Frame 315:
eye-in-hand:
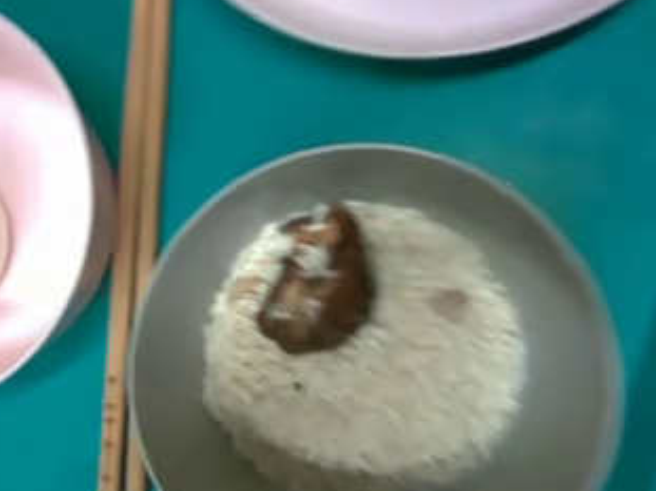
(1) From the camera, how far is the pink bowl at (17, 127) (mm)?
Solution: 220
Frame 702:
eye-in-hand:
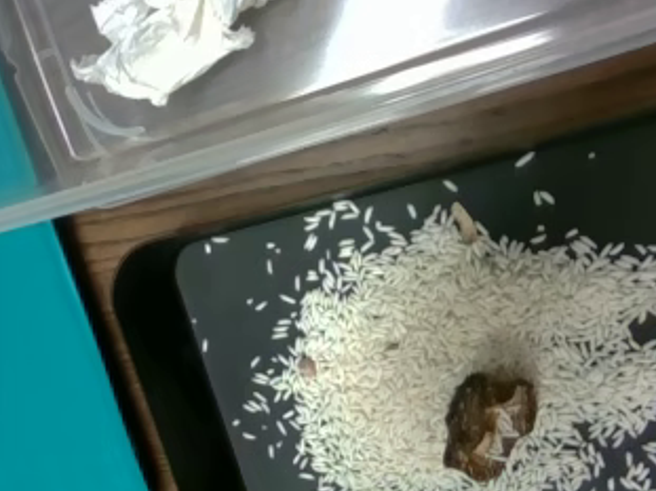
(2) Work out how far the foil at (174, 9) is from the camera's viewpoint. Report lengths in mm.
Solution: 240
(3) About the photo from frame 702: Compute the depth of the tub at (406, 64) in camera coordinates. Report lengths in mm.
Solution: 260
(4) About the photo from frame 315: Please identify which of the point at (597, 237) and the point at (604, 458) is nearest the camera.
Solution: point at (604, 458)
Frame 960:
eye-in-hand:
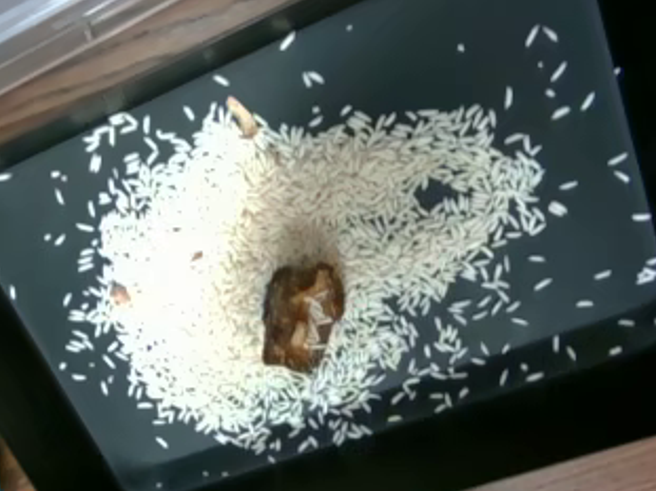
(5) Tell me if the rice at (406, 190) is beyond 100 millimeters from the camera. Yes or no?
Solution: Yes.
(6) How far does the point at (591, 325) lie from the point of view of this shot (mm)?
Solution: 287
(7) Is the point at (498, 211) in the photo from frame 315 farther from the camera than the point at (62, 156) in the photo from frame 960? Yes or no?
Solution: No.
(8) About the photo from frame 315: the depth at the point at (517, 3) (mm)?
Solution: 211
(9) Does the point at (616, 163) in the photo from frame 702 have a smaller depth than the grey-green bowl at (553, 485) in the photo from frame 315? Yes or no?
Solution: No.
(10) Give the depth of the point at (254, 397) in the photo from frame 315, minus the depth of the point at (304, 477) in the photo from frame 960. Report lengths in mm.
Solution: -91
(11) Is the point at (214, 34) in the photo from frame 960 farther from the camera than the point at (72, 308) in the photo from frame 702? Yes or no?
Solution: No.
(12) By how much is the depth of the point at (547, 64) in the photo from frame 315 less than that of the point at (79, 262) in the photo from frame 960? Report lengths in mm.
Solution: 50
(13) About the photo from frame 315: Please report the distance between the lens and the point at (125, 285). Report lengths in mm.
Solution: 217
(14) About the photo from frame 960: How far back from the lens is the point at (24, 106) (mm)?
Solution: 251
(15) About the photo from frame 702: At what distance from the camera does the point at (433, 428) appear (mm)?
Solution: 287
